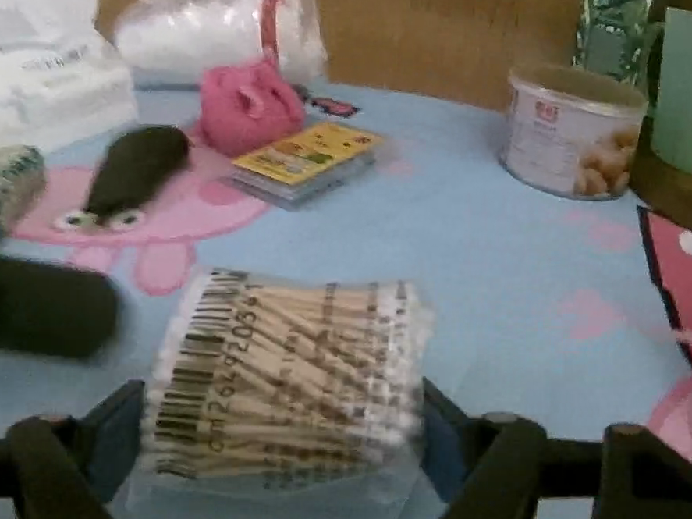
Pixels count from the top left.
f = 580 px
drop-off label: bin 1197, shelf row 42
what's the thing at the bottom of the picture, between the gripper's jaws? a clear pack of thin wooden sticks with white tips
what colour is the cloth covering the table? light blue with pink patterns
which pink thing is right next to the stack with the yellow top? a round pink soft-looking item
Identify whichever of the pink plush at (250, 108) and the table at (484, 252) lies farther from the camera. the pink plush
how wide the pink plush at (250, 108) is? about 5.6 cm
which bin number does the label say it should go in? bin 1197
